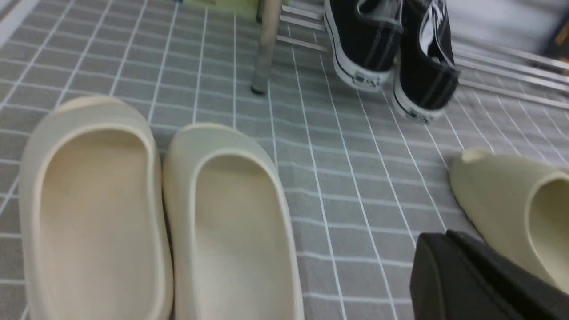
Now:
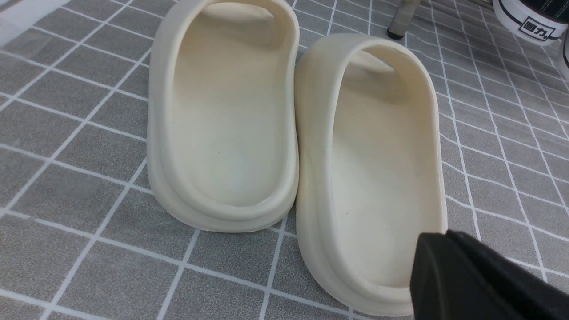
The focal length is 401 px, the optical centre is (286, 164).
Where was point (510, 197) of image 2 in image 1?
[363, 237]
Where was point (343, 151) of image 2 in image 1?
[213, 242]
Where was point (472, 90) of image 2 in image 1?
[331, 133]
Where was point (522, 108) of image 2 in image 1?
[374, 140]
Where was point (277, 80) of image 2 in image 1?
[143, 192]
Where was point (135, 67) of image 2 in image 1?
[6, 202]
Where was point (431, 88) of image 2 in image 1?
[273, 179]
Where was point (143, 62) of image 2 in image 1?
[13, 193]
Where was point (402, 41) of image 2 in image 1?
[265, 96]
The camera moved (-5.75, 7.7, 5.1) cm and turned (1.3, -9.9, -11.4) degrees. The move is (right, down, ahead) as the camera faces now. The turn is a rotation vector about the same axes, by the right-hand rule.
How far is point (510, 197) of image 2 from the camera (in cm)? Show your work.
In image 1: (363, 237)
Lens distortion: small
Without the rotation = (363, 237) rotated by (-1.3, 9.9, 11.4) degrees = (420, 272)
Disparity in x = 420 − 510 = -90 px
Pixels from centre = 420 − 286 = 134 px
Depth = (focal length × move right − pixels from centre × move ahead) / disparity = (401 × (-5.75) − 134 × 5.1) / (-90) = (-2305.75 − 683.4) / (-90) = -2989.15 / (-90) = 33.2 cm
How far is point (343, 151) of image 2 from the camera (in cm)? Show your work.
In image 1: (213, 242)
Lens distortion: small
Without the rotation = (213, 242) rotated by (-1.3, 9.9, 11.4) degrees = (268, 241)
Disparity in y = 241 − 151 = 90 px
Pixels from centre = 241 − 164 = 77 px
Depth = (focal length × move down − pixels from centre × move ahead) / disparity = (401 × 7.7 − 77 × 5.1) / 90 = (3087.7 − 392.7) / 90 = 2695 / 90 = 29.9 cm
